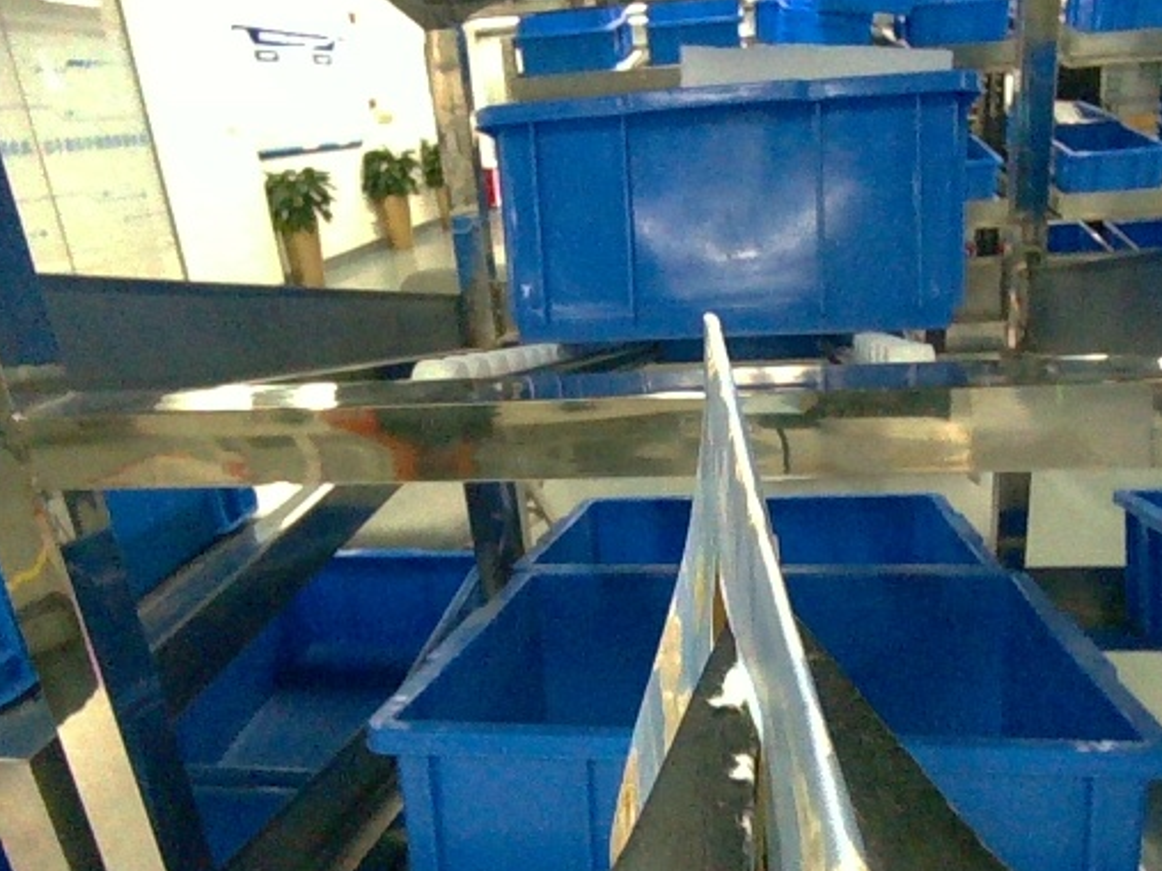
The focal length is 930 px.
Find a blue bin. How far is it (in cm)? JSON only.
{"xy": [787, 205], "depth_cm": 64.2}
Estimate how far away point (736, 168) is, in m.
0.641
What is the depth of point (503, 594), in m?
0.825
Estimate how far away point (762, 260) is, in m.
0.653
